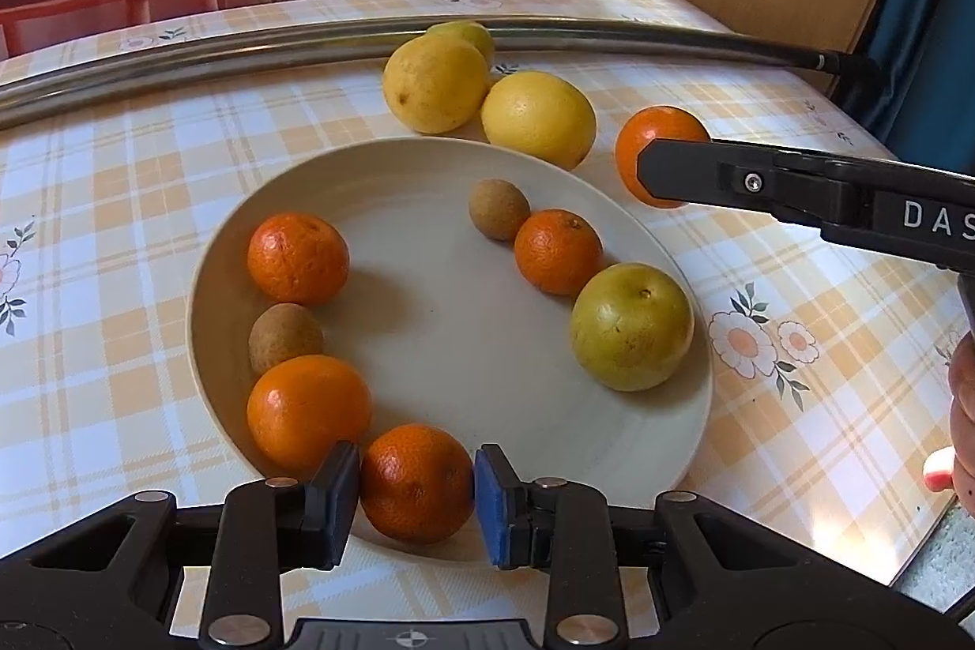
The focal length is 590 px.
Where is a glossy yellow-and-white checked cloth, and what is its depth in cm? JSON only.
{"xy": [69, 257], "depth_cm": 23.8}
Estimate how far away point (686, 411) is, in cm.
19.8
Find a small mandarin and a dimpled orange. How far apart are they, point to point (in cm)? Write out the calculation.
Small mandarin: pixel (559, 250), depth ≈ 23.0 cm
Dimpled orange: pixel (418, 494), depth ≈ 13.9 cm
Gap in the image plane ≈ 8.9 cm
Depth gap = 23.0 - 13.9 = 9.1 cm
Distance = √(gap in the image plane² + depth gap²) = √(8.9² + 9.1²) = 12.7 cm
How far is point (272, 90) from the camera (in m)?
0.337
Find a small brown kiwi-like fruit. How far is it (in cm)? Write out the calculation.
Location: (286, 337)
Edges: (248, 348), (318, 322)
Apparent size = √((318 - 248)² + (348 - 322)²) = 75 px
Physical size ≈ 2.5 cm
Distance from the camera = focal length · physical size / apparent size = 590 · 2.5 / 75 = 19.7 cm
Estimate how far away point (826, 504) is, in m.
0.198
